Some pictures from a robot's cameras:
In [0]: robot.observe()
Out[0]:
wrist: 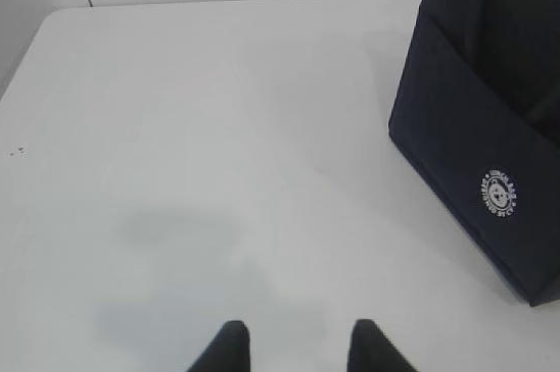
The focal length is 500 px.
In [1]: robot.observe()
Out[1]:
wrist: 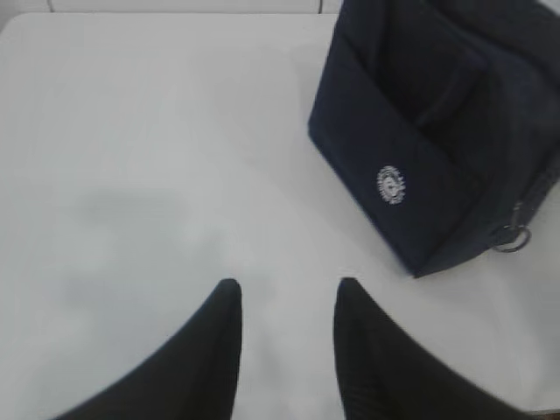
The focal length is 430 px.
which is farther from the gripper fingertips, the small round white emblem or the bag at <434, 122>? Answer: the small round white emblem
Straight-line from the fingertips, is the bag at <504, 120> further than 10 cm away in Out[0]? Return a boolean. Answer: true
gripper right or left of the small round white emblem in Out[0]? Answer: left
